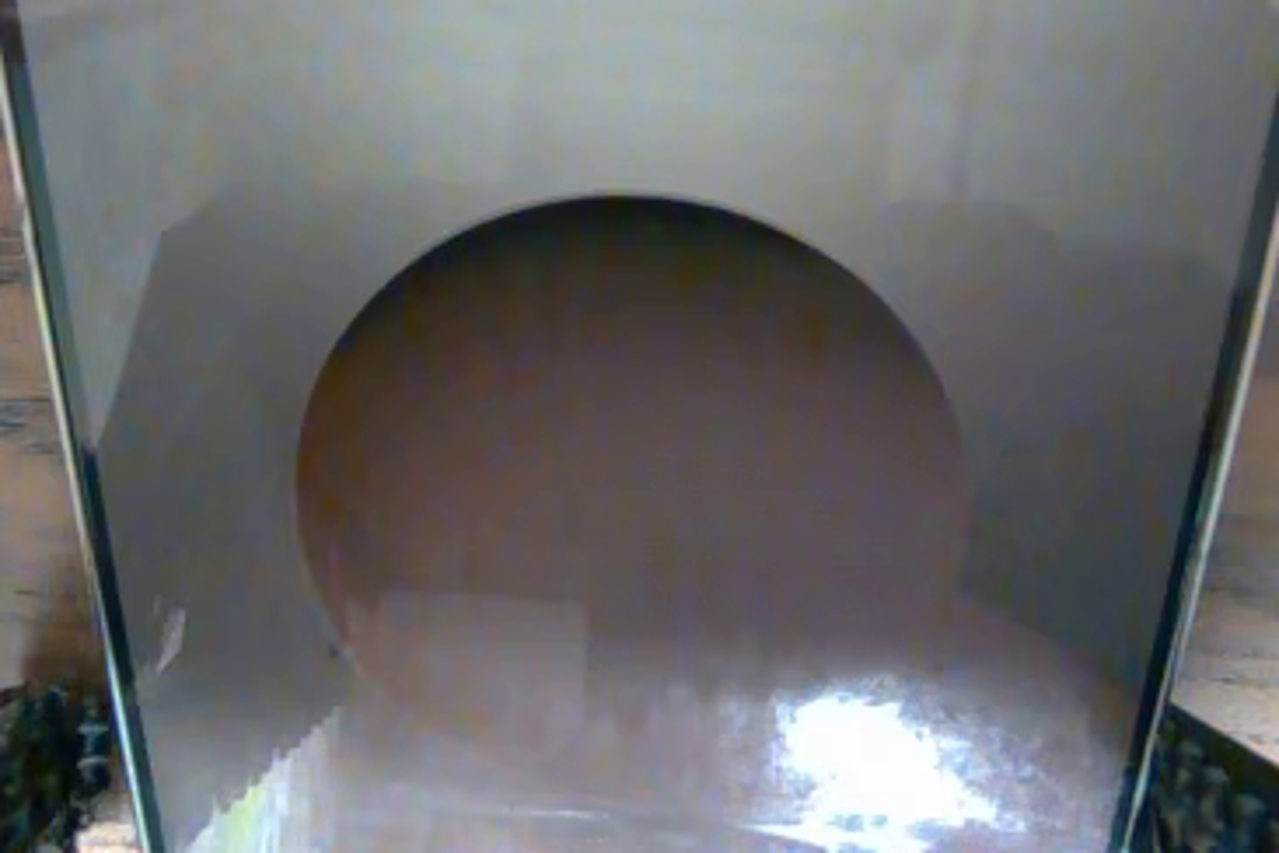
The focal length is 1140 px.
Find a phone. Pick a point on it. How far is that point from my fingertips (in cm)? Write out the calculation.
Where the fingertips would meet: pixel (606, 760), depth: about 9.5 cm
Phone: pixel (658, 96), depth: about 6.6 cm
Forward = object depth - fingertip depth = 6.6 - 9.5 = -2.9 cm
Right of the fingertips: about 0.3 cm
Down from the fingertips: about -4.9 cm
Total distance = sqrt(forward^2 + right^2 + down^2) = sqrt((-2.9)^2 + 0.3^2 + (-4.9)^2) = 5.7 cm
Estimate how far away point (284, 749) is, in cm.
8.5
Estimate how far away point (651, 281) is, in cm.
7.1
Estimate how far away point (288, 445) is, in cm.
7.5
